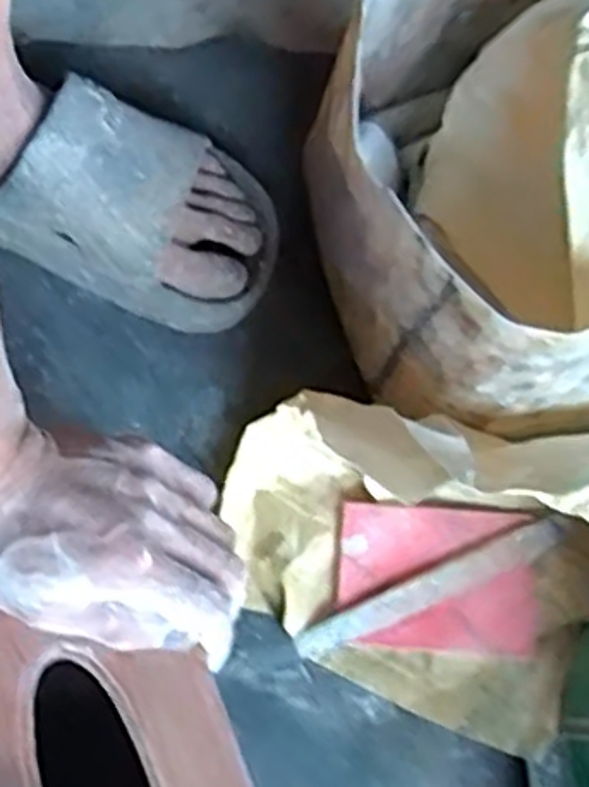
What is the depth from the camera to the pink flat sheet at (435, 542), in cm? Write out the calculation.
Edges: (334, 582), (533, 582)
Physical size across the line of sight ~ 10.5 cm
Size in the image = 533 - 334 = 199 px
Focal length ~ 980 px
Distance = focal length * physical size / size in the image = 980 * 10.5 / 199 = 51.7 cm
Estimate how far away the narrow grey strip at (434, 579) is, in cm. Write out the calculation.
Edges: (295, 647), (569, 524)
Physical size across the line of sight ~ 15.9 cm
Size in the image = sqrt((569 - 295)**2 + (647 - 524)**2) = 300 px
Distance = focal length * physical size / size in the image = 980 * 15.9 / 300 = 51.9 cm
